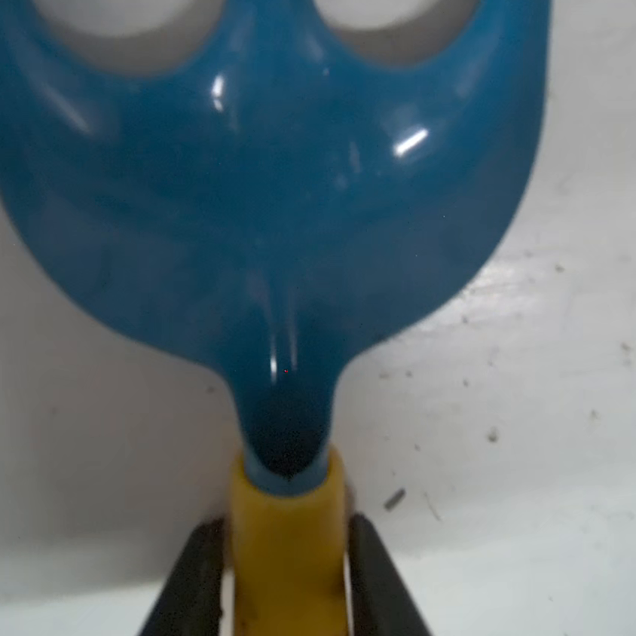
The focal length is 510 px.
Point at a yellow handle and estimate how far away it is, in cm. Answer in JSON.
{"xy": [286, 533], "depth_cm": 7.5}
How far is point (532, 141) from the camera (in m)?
0.069
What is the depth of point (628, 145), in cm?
7.4
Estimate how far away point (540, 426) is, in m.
0.091
